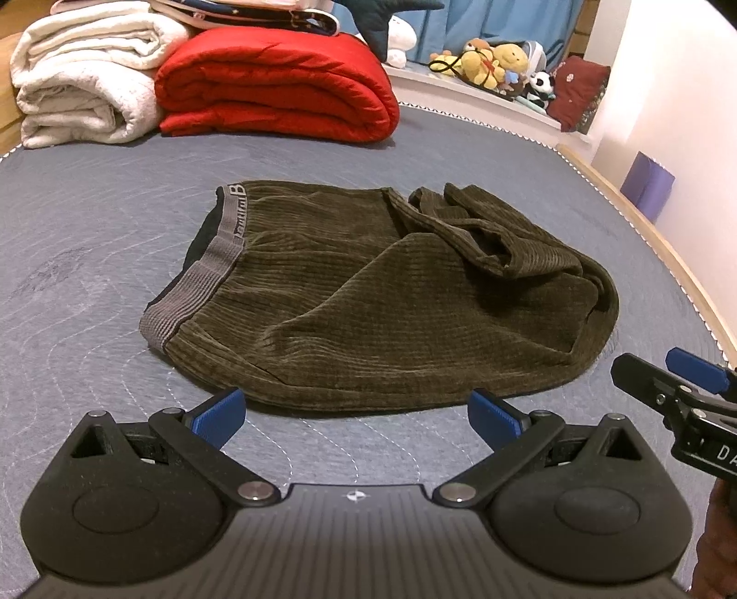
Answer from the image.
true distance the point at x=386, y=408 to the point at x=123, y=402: 244 mm
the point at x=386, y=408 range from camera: 289 mm
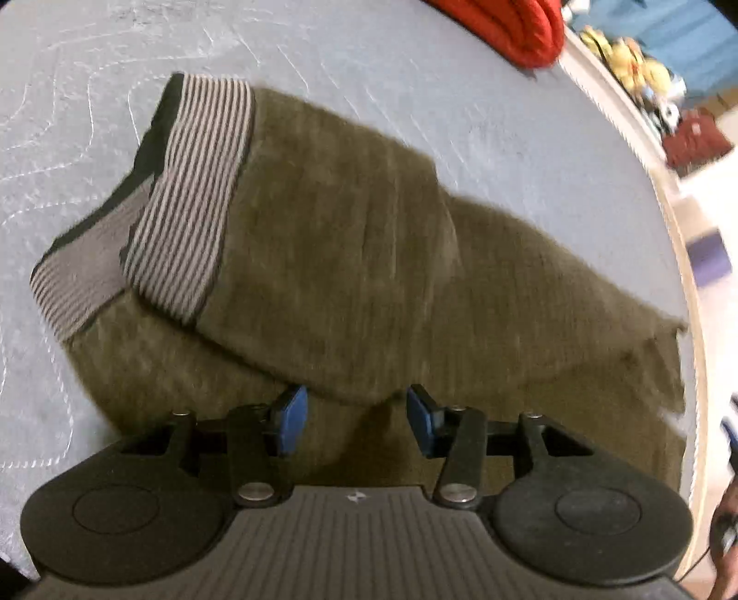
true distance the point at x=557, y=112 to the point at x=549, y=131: 176 mm
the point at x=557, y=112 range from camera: 555 mm
